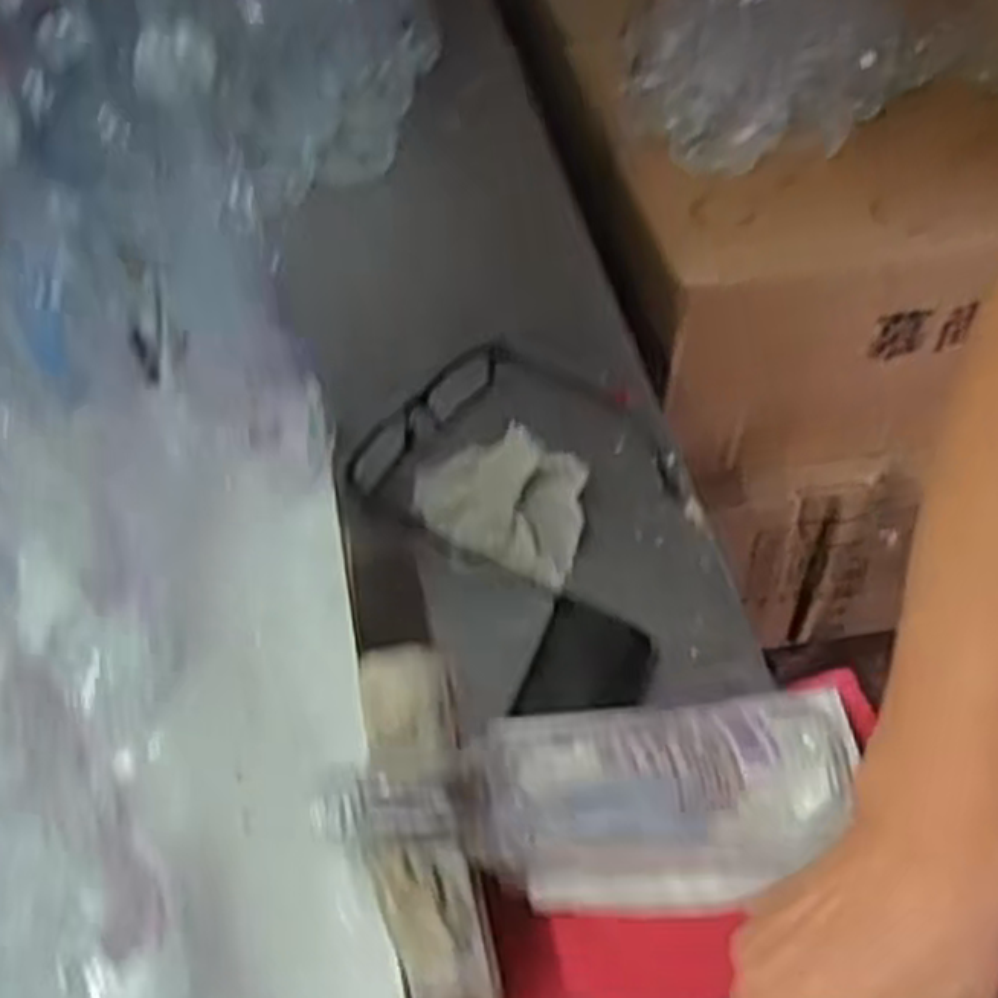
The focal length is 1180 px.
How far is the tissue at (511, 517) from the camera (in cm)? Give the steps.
Endpoints: (418, 468), (580, 540)
Real span ≈ 9.7 cm
Apparent span = √((580 - 418)² + (540 - 468)²) = 177 px
Distance = focal length × real span / apparent span = 1180 × 9.7 / 177 = 64.7 cm
